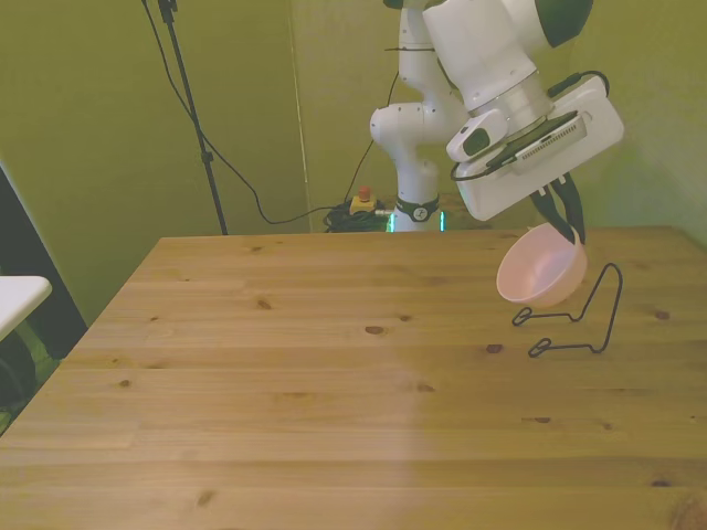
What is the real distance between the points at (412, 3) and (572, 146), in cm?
52.4
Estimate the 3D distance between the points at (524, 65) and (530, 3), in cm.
8.8
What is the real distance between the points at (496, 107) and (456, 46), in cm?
7.8
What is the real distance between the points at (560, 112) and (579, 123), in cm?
2.7
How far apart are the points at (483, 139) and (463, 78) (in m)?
0.071
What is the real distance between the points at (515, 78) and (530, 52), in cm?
9.5
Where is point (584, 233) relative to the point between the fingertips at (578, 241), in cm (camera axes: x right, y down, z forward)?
0.1, -0.9, -1.4
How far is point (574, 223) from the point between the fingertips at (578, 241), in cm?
3.1
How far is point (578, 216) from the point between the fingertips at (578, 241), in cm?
3.7
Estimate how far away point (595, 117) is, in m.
0.504
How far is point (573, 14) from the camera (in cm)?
49.5
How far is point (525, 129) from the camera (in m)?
0.500
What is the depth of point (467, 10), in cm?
45.5
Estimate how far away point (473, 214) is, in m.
0.545
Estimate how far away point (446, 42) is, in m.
0.477
